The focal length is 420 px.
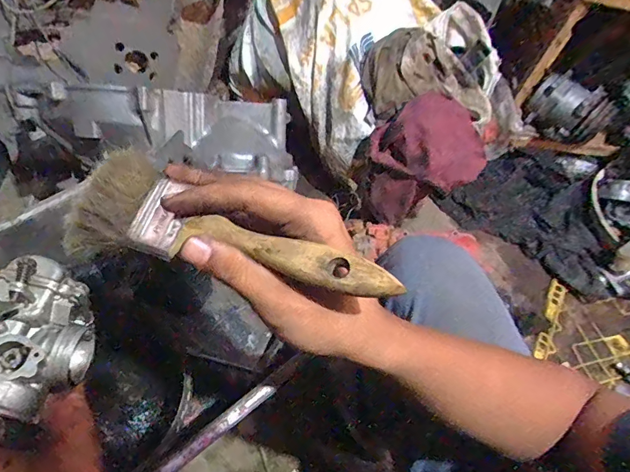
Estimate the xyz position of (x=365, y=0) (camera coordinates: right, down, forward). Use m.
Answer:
(0.103, -0.501, 0.974)

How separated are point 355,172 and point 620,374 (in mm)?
708

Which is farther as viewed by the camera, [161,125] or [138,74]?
[138,74]

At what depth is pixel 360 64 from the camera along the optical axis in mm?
936

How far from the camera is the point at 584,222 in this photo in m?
1.100

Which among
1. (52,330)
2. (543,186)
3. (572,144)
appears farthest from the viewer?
(572,144)

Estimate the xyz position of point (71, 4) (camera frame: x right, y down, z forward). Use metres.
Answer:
(-0.522, -0.493, 0.901)

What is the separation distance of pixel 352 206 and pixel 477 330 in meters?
0.637

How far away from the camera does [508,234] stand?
1098mm

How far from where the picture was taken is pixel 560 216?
43.75 inches

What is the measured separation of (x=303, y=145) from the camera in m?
1.043

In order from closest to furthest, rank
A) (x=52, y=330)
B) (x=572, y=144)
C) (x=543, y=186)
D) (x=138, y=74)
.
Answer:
1. (x=52, y=330)
2. (x=138, y=74)
3. (x=543, y=186)
4. (x=572, y=144)

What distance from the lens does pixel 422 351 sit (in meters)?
0.283

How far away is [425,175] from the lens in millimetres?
901

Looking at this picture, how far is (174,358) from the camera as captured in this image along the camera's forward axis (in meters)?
0.460

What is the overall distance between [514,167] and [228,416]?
3.468 ft

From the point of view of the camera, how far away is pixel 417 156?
906 millimetres

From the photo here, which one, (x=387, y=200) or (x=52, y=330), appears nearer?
(x=52, y=330)

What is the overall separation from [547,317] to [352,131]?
0.610 meters

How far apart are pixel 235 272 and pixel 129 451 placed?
30.4 cm

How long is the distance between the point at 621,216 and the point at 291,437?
0.989 m

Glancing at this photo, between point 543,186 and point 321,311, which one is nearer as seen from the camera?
point 321,311

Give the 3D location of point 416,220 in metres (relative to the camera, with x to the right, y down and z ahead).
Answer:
(0.234, -0.034, 1.039)
